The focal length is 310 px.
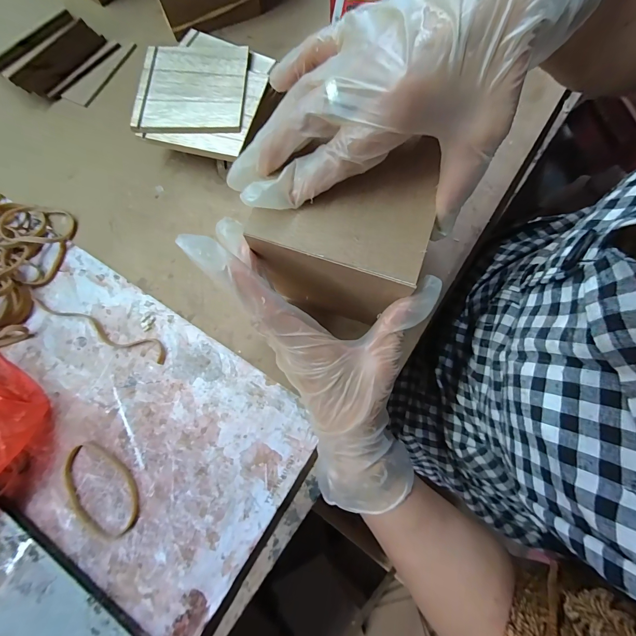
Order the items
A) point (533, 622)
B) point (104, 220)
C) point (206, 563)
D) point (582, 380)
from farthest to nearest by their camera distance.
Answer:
point (104, 220)
point (206, 563)
point (533, 622)
point (582, 380)

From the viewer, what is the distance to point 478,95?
144mm

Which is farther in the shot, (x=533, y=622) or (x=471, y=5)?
(x=533, y=622)

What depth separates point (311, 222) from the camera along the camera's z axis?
187mm

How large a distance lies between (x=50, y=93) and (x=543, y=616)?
64.4 cm

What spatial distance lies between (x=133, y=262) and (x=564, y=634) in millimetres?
420

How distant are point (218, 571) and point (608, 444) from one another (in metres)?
0.278

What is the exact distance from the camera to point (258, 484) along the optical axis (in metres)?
0.257

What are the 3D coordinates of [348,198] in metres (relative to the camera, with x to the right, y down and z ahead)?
(0.019, -0.074, 0.190)

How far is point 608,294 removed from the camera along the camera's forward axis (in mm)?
141

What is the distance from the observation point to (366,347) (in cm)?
19.8

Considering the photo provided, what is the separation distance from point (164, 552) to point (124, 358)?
0.167 m

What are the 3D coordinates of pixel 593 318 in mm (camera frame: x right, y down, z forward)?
(132, 0, 147)

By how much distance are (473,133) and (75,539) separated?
0.402m

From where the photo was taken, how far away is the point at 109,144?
34.6cm

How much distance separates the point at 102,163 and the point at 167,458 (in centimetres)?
32.0

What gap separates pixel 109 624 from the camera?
0.229 m

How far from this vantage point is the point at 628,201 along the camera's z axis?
0.582 ft

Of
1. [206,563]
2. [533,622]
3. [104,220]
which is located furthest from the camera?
[104,220]

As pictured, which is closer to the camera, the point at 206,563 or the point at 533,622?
the point at 533,622

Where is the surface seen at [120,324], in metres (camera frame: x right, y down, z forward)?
(-0.190, 0.006, 0.294)

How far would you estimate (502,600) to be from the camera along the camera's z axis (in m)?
0.205
